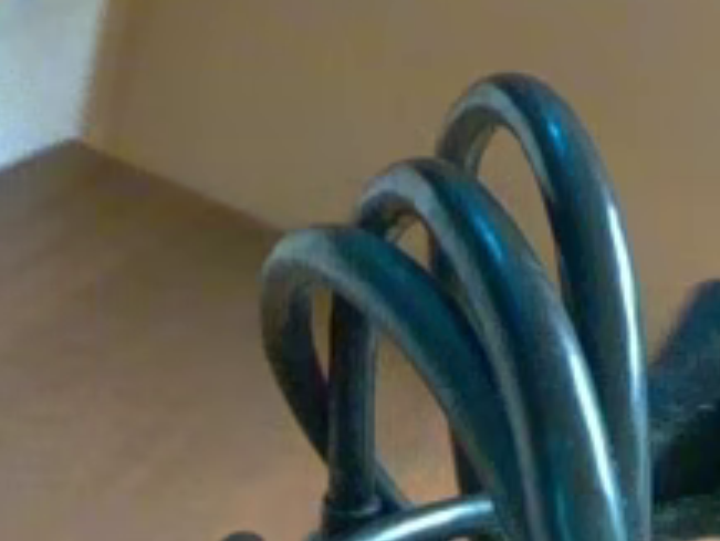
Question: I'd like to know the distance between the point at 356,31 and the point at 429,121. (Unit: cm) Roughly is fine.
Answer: 10 centimeters.

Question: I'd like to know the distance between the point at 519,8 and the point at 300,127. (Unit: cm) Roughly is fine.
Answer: 23 centimeters.

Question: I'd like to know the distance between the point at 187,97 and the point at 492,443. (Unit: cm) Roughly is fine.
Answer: 97 centimeters.

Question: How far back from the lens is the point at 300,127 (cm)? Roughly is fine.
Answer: 99 centimeters.

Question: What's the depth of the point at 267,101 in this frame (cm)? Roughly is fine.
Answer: 99 centimeters.

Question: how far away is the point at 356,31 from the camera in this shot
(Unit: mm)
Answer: 939 millimeters.

